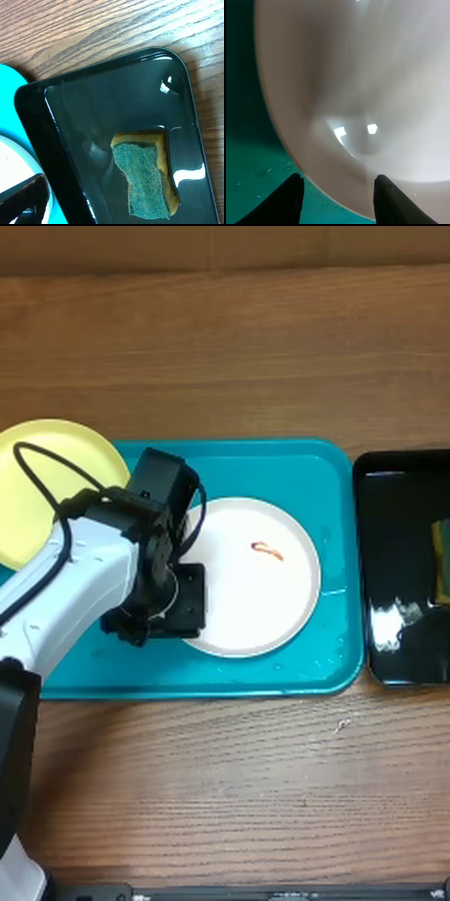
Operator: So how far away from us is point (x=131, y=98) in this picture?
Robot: In this image, the depth of point (x=131, y=98) is roughly 209 millimeters.
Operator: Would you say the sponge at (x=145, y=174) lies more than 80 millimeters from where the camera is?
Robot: yes
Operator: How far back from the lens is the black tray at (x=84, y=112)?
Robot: The black tray at (x=84, y=112) lies at roughly 242 millimeters from the camera.
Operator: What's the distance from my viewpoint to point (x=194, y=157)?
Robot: The camera is separated from point (x=194, y=157) by 199 millimeters.
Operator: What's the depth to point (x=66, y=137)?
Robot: Point (x=66, y=137) appears at a camera distance of 266 millimeters.
